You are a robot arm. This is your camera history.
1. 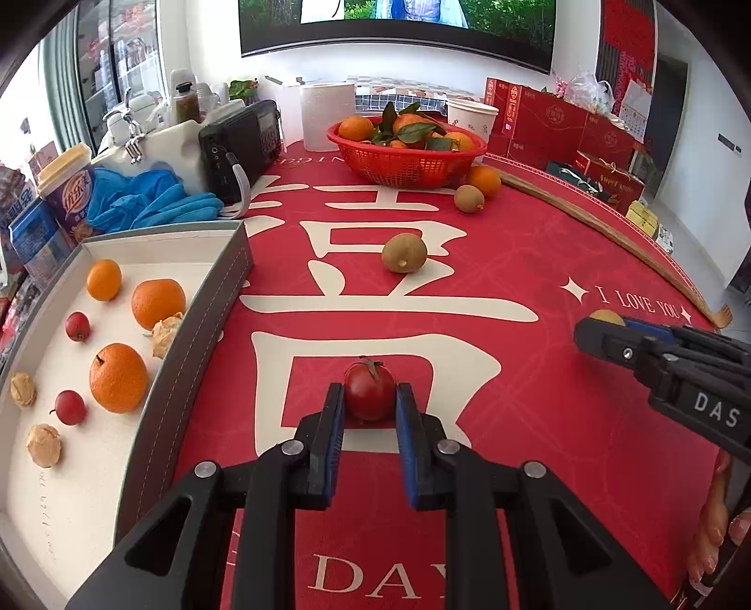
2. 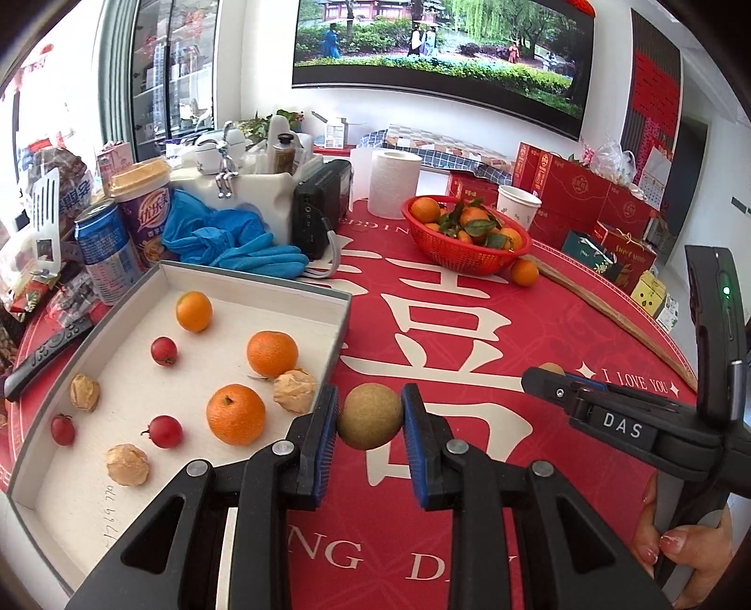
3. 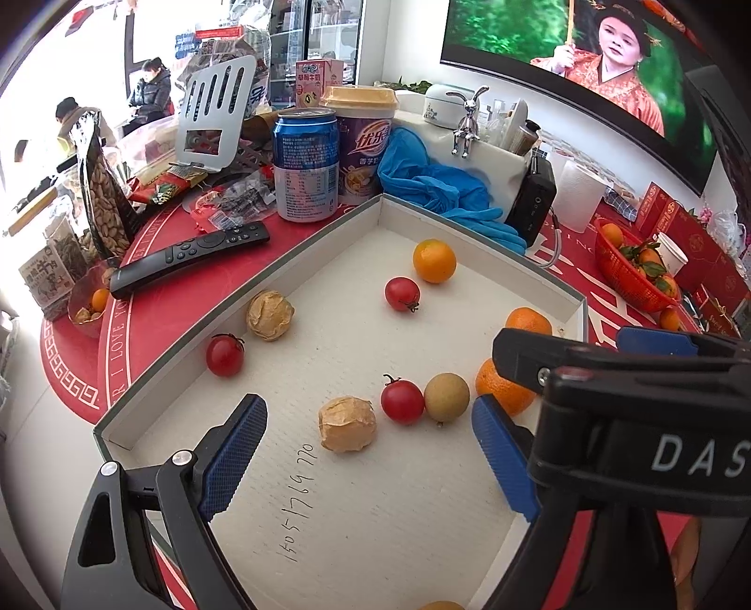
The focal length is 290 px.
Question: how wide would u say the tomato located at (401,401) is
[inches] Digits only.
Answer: 1

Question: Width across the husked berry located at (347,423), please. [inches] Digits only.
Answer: 1

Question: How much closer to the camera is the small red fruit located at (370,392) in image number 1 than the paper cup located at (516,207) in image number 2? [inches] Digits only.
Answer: 10

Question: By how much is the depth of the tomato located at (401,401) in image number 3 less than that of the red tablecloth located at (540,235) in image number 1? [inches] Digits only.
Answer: 3

